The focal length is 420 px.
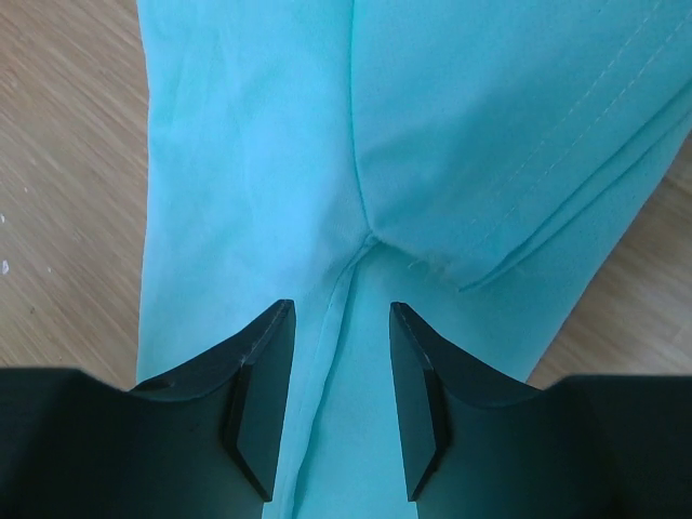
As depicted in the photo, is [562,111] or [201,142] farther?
[201,142]

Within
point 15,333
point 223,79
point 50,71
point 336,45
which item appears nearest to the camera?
point 336,45

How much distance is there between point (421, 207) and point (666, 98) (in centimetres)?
7.3

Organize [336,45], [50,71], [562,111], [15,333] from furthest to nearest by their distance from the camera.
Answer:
[15,333] > [50,71] > [336,45] > [562,111]

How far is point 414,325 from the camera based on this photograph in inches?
4.51

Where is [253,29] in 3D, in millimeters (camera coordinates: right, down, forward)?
(-36, -88, 161)

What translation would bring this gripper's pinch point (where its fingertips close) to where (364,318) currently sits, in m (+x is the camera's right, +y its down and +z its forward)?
(0.010, 0.006, 0.022)

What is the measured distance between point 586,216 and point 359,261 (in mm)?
79

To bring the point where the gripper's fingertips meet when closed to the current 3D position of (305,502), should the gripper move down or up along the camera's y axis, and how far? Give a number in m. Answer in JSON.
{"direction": "down", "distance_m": 0.103}

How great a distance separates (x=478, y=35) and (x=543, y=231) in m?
0.063

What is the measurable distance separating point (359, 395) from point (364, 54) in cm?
13.3

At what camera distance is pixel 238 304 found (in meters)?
0.205

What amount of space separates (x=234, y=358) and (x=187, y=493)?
1.27 inches

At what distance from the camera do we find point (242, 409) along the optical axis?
7.6 centimetres

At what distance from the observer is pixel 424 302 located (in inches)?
6.30

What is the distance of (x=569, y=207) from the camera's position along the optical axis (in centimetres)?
12.9

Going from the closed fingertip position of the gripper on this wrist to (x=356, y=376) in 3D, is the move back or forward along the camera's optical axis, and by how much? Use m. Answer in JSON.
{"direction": "forward", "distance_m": 0.031}

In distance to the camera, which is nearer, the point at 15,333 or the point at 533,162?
the point at 533,162

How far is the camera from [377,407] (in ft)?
0.588

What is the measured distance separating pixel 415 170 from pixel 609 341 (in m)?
0.087

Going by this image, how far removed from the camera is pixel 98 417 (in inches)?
1.54

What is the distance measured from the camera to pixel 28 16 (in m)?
0.254

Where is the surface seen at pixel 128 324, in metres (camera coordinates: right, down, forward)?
(-0.147, 0.044, 0.281)

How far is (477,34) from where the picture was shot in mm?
125

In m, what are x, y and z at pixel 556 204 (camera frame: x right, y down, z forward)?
(0.065, -0.017, 0.130)

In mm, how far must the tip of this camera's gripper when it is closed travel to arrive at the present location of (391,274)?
27

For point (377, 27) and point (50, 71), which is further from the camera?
point (50, 71)
